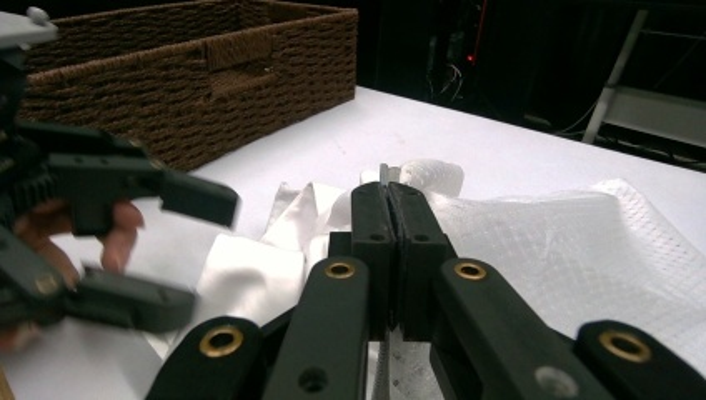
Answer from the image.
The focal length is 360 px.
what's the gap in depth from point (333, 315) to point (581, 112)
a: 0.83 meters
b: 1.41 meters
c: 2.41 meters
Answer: b: 1.41 meters
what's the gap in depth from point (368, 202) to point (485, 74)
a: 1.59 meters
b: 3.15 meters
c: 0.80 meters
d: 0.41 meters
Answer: a: 1.59 meters
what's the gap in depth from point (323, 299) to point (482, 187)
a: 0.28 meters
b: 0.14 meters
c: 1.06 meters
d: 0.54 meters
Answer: a: 0.28 meters
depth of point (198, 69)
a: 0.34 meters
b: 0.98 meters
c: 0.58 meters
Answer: a: 0.34 meters
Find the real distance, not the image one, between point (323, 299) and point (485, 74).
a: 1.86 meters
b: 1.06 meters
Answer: a: 1.86 meters
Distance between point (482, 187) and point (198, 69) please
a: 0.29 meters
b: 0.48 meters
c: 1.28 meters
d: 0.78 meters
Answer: a: 0.29 meters
